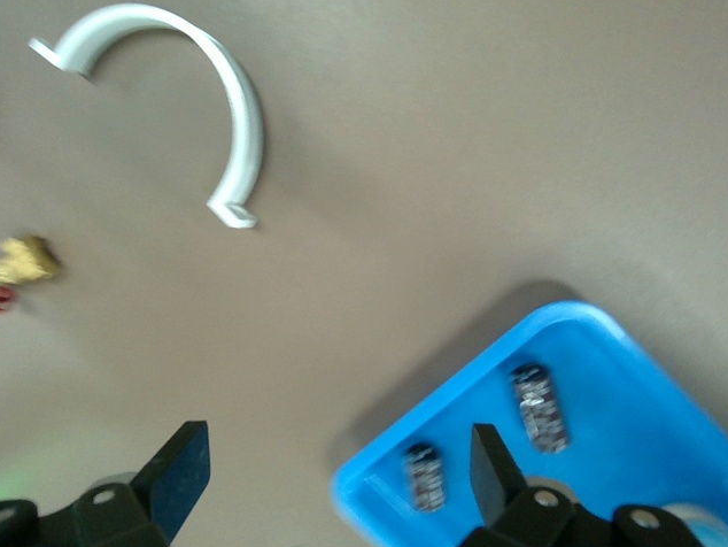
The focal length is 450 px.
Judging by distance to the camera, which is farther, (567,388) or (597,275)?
(567,388)

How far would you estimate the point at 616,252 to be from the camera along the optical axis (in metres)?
0.310

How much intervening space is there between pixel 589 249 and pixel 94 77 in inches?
15.57

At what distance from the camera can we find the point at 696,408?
293 millimetres

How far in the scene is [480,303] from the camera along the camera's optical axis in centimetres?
33.8

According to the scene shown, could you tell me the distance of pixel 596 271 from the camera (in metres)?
0.316

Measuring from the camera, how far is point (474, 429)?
14.4 cm

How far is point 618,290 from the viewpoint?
0.316 meters

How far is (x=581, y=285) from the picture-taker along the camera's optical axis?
0.321m

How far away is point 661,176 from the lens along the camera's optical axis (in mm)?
293

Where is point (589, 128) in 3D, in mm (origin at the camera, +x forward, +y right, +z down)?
(294, 150, -97)

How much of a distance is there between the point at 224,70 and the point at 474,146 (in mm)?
179

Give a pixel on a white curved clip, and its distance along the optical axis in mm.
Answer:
[246,126], 311 mm

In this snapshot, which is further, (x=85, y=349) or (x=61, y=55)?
(x=85, y=349)

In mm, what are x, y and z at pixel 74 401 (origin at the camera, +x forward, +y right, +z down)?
(435, -285, 126)

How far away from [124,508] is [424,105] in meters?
0.286

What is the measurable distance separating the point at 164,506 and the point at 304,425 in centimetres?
28.5
